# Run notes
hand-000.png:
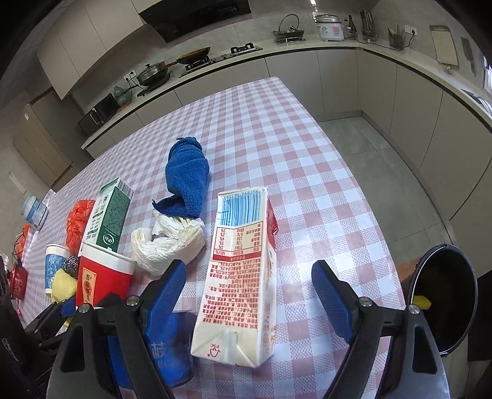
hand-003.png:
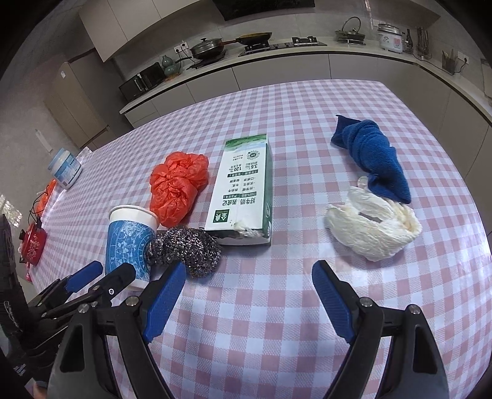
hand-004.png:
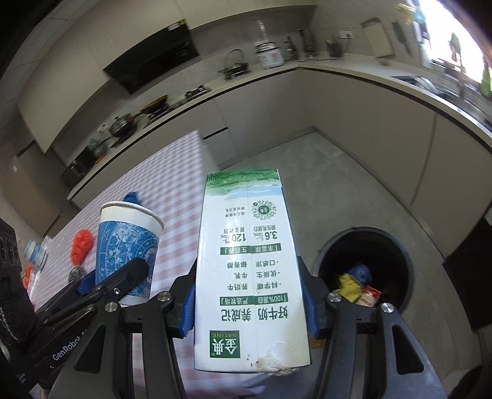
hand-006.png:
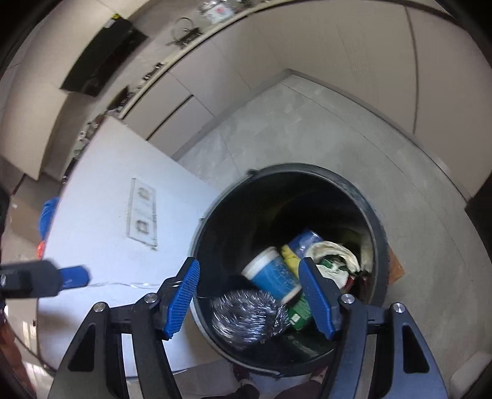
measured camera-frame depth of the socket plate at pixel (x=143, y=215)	15.5 inches
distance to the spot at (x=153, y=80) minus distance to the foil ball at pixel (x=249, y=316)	35.9 inches
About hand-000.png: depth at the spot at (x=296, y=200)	6.8 inches
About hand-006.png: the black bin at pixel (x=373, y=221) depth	5.8 inches
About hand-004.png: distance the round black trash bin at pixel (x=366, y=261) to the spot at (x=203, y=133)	65.4 inches
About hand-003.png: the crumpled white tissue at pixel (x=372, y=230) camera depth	4.7 inches
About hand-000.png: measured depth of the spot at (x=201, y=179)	7.5 inches
